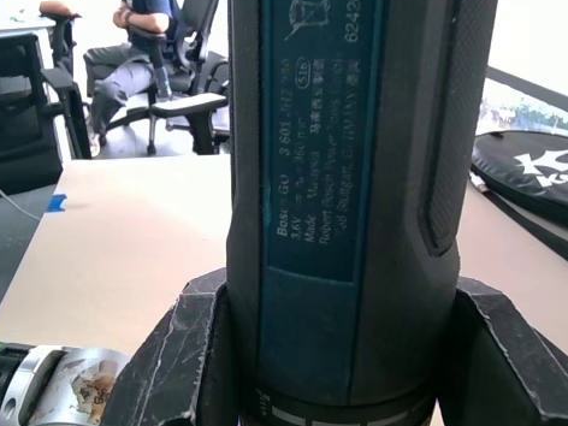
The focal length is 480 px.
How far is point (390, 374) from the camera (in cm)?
7.1
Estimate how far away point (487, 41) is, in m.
0.061
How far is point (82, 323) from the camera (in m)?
0.372
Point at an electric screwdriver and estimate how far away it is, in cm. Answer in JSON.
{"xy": [364, 52], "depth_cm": 5.6}
